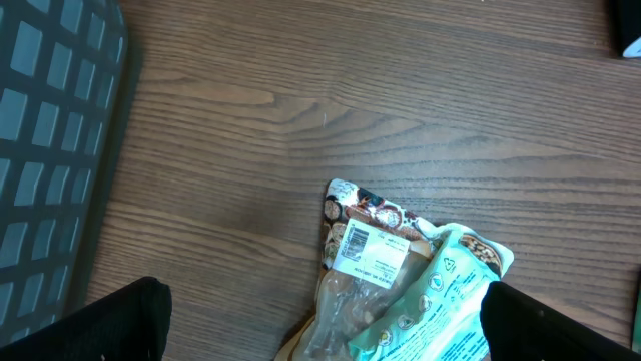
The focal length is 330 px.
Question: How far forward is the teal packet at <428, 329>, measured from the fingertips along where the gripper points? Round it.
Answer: It's 8 centimetres.

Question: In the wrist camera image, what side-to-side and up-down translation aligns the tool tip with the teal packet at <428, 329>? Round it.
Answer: I'd say 7 centimetres right and 12 centimetres down.

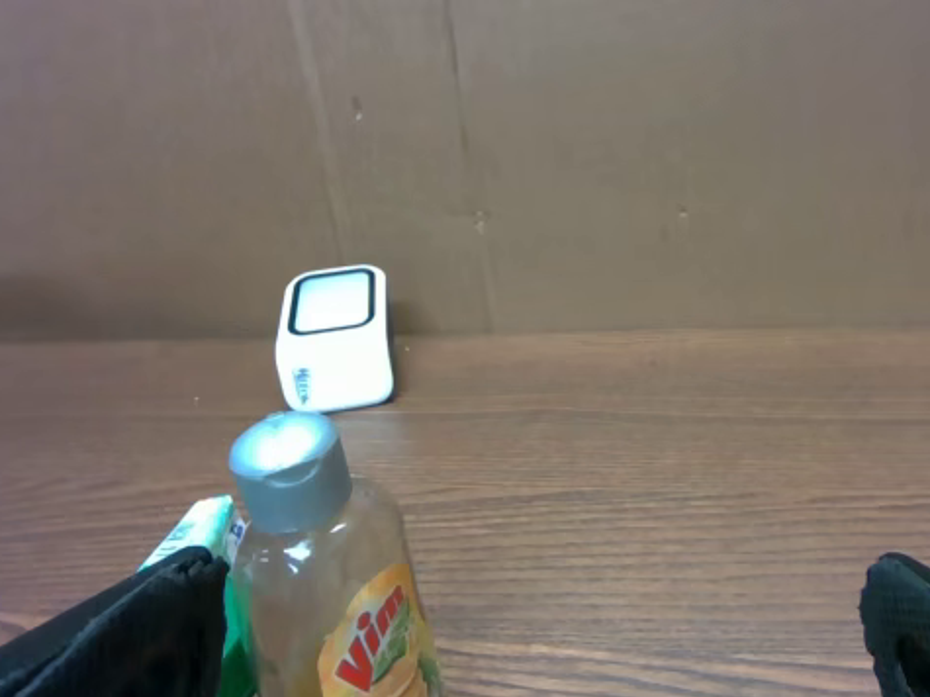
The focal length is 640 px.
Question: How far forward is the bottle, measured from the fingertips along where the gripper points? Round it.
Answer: It's 7 centimetres.

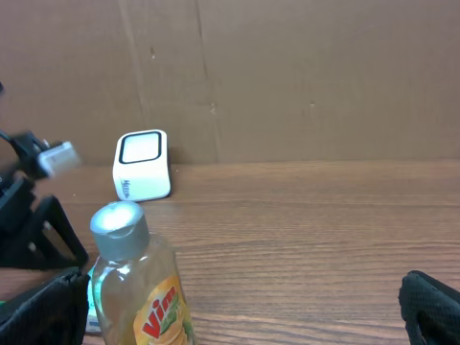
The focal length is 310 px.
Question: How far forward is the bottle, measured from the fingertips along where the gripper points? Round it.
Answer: It's 7 centimetres.

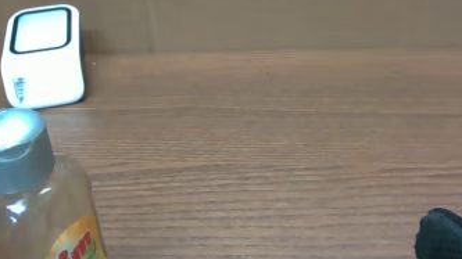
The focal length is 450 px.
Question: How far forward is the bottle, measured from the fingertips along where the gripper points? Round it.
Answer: It's 7 centimetres.

